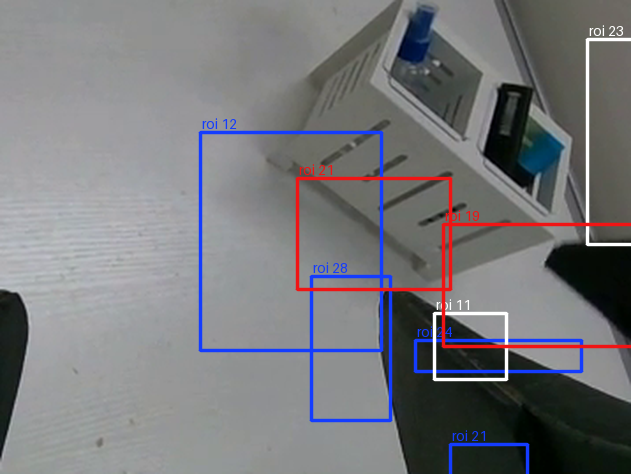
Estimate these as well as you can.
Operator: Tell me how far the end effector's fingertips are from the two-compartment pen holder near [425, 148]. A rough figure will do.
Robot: 15 in
